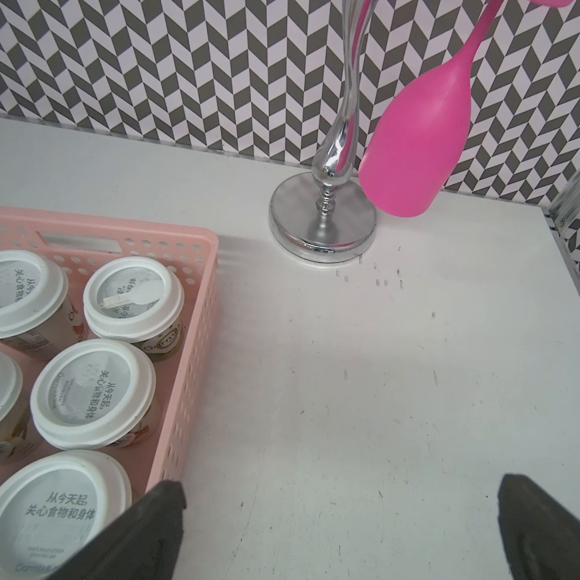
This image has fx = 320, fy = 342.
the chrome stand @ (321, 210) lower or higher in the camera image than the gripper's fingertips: higher
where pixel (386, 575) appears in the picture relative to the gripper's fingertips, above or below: below
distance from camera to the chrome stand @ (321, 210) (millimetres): 430
